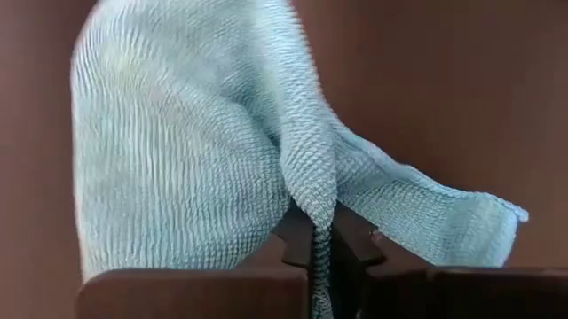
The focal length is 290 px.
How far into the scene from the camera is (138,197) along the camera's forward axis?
100mm

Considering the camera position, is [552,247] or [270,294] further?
[552,247]

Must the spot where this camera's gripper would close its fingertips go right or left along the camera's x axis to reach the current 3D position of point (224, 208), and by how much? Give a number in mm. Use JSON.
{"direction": "left", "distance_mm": 32}

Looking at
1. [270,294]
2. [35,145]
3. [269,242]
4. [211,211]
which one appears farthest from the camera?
[35,145]

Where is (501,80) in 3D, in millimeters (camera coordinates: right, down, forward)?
(89, -34, 118)

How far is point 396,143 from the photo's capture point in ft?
0.387

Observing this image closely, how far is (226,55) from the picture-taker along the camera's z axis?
0.108 meters

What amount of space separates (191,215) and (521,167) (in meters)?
0.131

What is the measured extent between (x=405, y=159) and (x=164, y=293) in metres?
0.105

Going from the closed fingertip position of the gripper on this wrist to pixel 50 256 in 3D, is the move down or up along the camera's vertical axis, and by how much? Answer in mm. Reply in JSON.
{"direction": "down", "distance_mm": 21}

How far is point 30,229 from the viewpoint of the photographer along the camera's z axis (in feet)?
0.402

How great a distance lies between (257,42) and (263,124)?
0.030 meters

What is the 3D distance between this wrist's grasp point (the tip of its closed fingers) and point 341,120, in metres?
0.040

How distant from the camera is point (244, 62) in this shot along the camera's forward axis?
0.108 meters

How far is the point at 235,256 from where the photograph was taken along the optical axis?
3.96 inches

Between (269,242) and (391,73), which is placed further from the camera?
(391,73)

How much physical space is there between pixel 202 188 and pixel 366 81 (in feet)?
0.258

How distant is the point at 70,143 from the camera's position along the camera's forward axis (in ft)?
0.403

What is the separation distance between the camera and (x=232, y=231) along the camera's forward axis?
0.102 meters

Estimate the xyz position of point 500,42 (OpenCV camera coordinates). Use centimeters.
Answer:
(8.9, -5.0, 11.8)

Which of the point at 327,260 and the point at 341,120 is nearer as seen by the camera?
the point at 327,260

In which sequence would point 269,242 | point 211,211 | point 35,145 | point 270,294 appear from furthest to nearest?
point 35,145 > point 211,211 > point 269,242 > point 270,294

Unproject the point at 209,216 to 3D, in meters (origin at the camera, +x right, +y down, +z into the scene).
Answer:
(-0.027, 0.019, 0.101)

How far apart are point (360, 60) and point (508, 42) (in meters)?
0.061

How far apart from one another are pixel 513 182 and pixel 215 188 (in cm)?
11.8

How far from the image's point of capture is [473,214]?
0.360 feet

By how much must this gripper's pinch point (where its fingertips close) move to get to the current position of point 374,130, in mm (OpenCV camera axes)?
(26, -32, 9)
